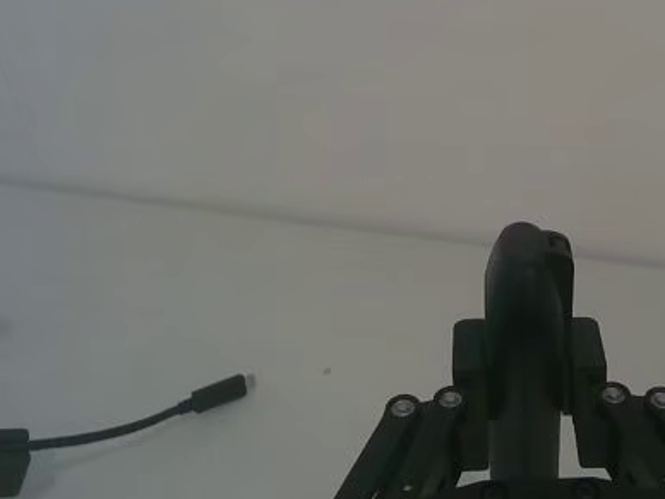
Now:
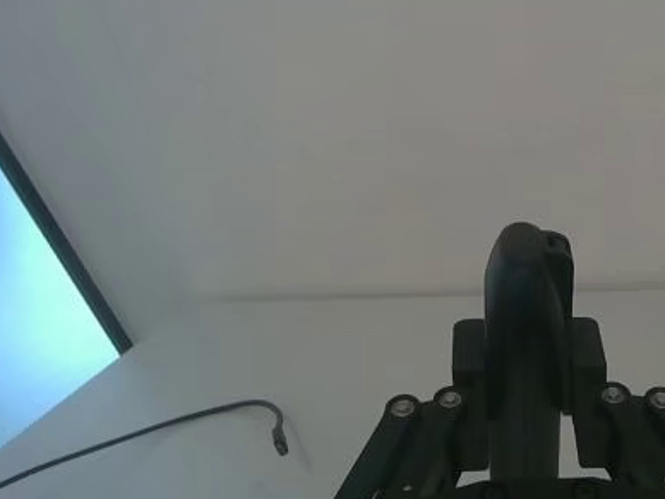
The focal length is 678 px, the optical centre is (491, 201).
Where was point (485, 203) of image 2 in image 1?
[272, 116]
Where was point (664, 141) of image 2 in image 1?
[460, 99]
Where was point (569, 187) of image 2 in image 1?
[361, 121]
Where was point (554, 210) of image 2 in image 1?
[340, 140]
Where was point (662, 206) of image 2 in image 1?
[443, 162]
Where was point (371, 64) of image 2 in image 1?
out of view
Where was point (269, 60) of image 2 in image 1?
out of view
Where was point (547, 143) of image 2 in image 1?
[351, 71]
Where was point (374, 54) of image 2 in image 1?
out of view
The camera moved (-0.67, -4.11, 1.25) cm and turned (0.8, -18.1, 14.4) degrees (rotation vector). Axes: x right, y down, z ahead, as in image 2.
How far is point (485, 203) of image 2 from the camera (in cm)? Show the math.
In image 1: (272, 116)
Lens distortion: small
Corrected for the turn = (272, 116) rotated by (-0.8, 18.1, -14.4) degrees = (479, 158)
Shift in y = 158 - 203 = -45 px
Pixels from centre = 158 - 201 = -43 px
Depth = (focal length * move down - pixels from centre * move ahead) / shift = (678 * (-4.11) - (-43) * 1.25) / (-45) = (-2786.58 - (-53.75)) / (-45) = -2732.83 / (-45) = 60.7 cm
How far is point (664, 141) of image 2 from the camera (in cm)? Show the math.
In image 1: (460, 99)
Lens distortion: small
Corrected for the turn = (460, 99) rotated by (-0.8, 18.1, -14.4) degrees = (652, 89)
Shift in y = 89 - 141 = -52 px
Pixels from centre = 89 - 201 = -112 px
Depth = (focal length * move down - pixels from centre * move ahead) / shift = (678 * (-4.11) - (-112) * 1.25) / (-52) = (-2786.58 - (-140)) / (-52) = -2646.58 / (-52) = 50.9 cm
